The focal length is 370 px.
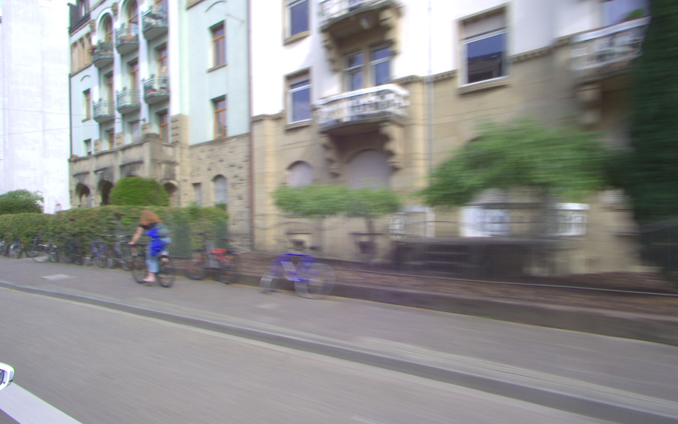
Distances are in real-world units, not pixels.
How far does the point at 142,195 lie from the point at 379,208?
970 cm

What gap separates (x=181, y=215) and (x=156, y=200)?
4.34ft

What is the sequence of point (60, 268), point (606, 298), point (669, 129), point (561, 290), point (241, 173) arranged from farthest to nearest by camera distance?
point (241, 173) > point (60, 268) > point (561, 290) > point (606, 298) > point (669, 129)

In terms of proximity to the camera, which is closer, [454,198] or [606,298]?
[606,298]

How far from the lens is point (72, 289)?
325 inches

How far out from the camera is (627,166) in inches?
198

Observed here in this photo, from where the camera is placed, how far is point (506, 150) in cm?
584

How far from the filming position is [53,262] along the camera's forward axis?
14076 mm

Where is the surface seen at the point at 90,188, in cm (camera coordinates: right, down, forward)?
(-1619, -150, 2436)

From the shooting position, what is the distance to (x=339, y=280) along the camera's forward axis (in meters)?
7.28

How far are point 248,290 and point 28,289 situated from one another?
550 cm

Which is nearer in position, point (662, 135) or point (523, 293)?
point (662, 135)

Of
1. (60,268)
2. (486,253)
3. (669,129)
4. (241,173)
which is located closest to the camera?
(669,129)

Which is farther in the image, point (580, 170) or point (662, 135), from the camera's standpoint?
point (580, 170)

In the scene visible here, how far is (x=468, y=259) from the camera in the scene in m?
8.03

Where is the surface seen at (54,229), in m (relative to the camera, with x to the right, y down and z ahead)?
(-11.26, 0.66, 14.76)

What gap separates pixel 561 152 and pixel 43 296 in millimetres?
10283

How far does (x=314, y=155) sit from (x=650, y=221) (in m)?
11.7

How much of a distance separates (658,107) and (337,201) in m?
5.69

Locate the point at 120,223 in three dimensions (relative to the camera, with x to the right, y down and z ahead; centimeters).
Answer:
(-699, 37, 1191)

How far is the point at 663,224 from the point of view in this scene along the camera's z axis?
16.2 ft

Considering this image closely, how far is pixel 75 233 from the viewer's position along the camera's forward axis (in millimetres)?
12905

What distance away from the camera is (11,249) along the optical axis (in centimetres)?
1788
